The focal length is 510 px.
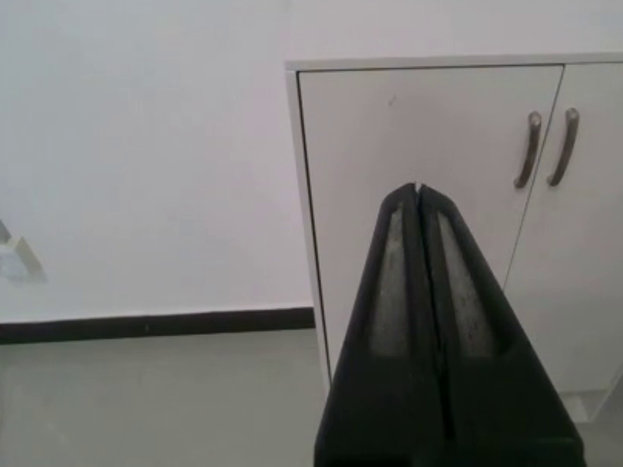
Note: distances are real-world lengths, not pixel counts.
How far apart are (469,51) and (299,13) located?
0.18 meters

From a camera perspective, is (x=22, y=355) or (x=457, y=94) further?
(x=22, y=355)

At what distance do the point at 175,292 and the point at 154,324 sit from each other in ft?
0.35

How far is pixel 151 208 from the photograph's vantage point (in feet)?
2.93

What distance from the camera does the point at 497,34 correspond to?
43.9 centimetres

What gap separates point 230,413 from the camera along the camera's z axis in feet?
3.30

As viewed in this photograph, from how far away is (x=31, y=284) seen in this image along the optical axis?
1.03m

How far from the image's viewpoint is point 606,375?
0.78 metres

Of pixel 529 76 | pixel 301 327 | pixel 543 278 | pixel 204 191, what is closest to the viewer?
pixel 529 76

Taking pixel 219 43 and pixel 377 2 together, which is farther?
pixel 219 43

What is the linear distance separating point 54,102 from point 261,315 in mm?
546

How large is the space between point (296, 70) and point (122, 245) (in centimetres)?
65.0

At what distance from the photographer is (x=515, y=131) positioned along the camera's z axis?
18.24 inches

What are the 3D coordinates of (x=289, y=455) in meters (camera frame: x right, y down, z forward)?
(-0.039, 0.408, 0.945)

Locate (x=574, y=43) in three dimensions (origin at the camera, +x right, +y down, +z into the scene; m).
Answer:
(0.234, -0.170, 0.420)

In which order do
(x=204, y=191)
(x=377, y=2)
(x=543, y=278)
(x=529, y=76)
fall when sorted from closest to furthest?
1. (x=529, y=76)
2. (x=377, y=2)
3. (x=543, y=278)
4. (x=204, y=191)

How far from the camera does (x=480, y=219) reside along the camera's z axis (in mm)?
541

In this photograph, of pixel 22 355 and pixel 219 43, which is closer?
pixel 219 43

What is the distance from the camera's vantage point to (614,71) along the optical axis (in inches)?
16.56

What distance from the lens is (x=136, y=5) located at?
663mm

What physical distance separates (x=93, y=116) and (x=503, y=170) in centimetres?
59.1

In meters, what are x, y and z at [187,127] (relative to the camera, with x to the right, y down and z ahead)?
(-0.183, -0.160, 0.779)

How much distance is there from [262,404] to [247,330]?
0.551 feet
